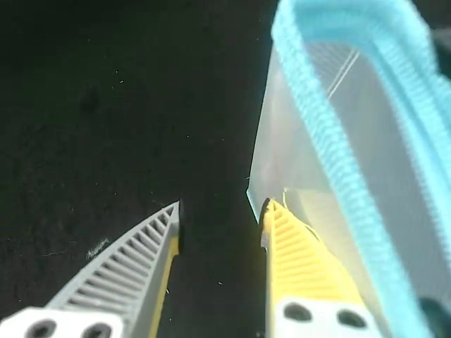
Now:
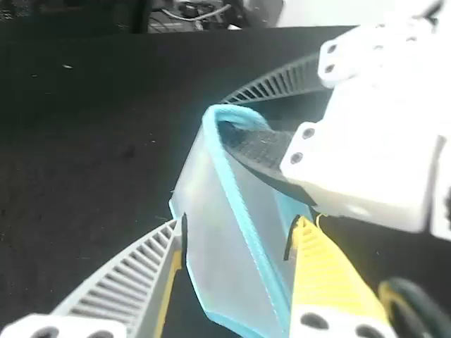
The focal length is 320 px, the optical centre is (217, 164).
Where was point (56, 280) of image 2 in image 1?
[18, 301]
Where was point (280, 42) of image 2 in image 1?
out of view
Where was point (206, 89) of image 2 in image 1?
[179, 13]
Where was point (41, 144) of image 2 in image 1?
out of view
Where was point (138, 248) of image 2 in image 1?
on the gripper
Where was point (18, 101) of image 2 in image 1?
out of view
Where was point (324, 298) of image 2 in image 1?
on the gripper
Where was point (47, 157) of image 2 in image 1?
out of view
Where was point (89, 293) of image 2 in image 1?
on the gripper
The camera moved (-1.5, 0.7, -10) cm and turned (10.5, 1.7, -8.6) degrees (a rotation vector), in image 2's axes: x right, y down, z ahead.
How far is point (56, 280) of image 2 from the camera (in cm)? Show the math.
Match in image 1: (18, 301)
Lens distortion: small
Corrected for the turn = (18, 301) rotated by (-10.5, -1.7, 8.6) degrees = (-41, 343)
Parallax in x = -41 − 56 = -97 px
Pixels from centre = -41 − 217 = -258 px
Depth = (focal length × move right − pixels from centre × move ahead) ÷ parallax = (320 × (-1.5) − (-258) × (-10)) ÷ (-97) = (-480 − 2580) ÷ (-97) = -3060 ÷ (-97) = 31.5 cm
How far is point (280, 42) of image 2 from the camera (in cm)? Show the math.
Match in image 1: out of view, so can't triangulate
Estimated depth ≈ 54.7 cm
